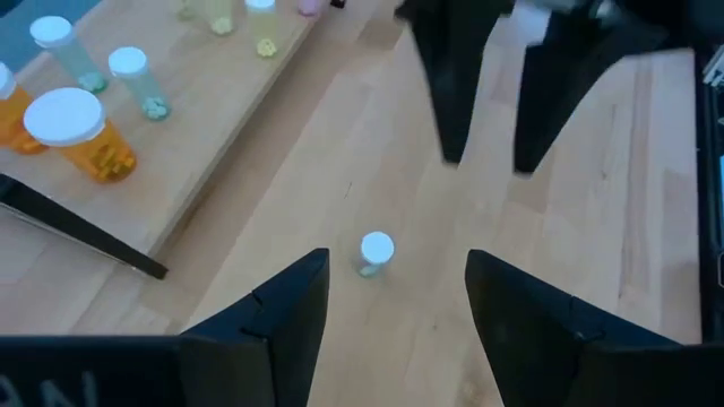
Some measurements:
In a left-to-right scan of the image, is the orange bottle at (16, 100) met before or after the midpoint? before
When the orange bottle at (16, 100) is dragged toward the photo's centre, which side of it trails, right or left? left
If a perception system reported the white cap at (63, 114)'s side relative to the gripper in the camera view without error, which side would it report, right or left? left
